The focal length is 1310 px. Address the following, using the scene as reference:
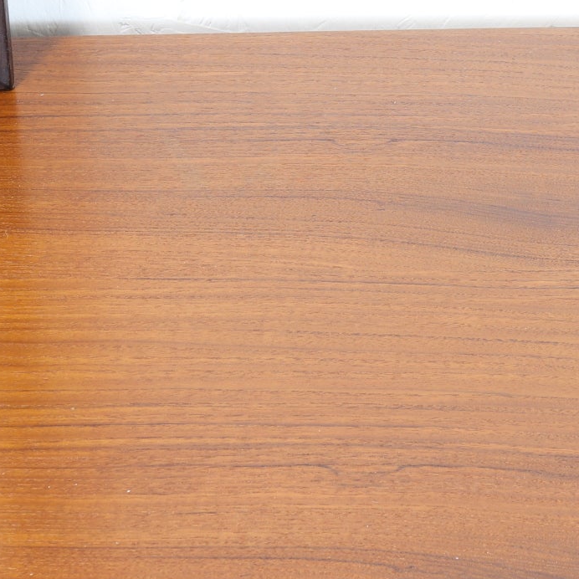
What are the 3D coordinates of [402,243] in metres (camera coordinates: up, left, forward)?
(0.02, -0.06, 0.69)

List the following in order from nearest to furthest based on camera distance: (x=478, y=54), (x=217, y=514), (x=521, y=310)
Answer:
(x=217, y=514) → (x=521, y=310) → (x=478, y=54)

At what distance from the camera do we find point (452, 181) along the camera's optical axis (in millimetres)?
741

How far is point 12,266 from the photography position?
689 mm

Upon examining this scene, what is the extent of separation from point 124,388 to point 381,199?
204mm

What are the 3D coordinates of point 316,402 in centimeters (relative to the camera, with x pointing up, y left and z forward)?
(-5, -1, 59)

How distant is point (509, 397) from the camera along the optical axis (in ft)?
1.93

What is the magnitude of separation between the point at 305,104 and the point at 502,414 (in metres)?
0.32

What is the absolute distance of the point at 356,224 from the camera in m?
0.71

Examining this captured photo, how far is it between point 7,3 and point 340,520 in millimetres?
466

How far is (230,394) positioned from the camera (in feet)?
1.96

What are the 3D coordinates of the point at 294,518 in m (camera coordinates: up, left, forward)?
(-0.09, 0.00, 0.53)

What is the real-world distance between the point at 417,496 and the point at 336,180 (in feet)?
0.85

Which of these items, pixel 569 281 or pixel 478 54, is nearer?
pixel 569 281

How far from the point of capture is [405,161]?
0.76 meters

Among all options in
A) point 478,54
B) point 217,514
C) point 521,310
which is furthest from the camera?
point 478,54

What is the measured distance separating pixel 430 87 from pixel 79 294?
29 cm

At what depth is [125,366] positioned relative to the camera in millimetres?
617

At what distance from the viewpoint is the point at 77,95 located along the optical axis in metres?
0.85

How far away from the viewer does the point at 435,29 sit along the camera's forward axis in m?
0.94

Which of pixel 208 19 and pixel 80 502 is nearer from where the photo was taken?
pixel 80 502

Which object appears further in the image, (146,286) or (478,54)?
(478,54)

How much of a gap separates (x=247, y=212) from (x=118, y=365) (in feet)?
0.48
